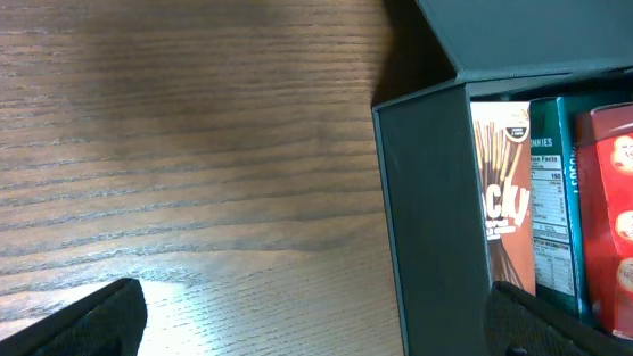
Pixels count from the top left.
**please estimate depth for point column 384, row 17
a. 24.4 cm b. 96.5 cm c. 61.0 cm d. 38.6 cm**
a.

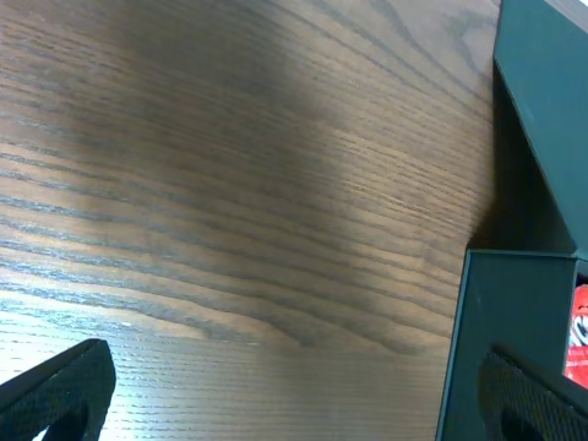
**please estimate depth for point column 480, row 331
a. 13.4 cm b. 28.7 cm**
b.

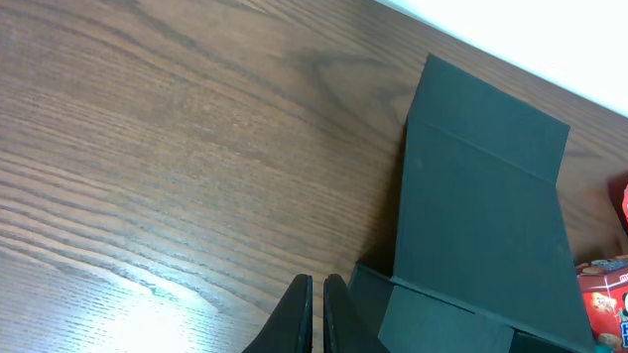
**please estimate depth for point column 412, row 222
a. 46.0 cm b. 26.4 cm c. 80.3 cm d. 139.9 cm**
b.

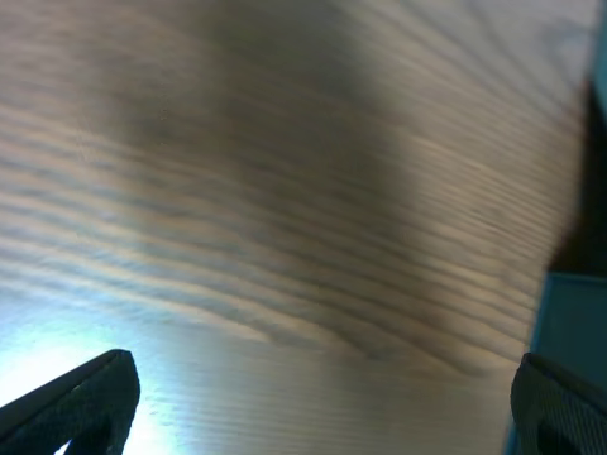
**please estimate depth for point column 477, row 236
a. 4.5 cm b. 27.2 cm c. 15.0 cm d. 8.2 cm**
b.

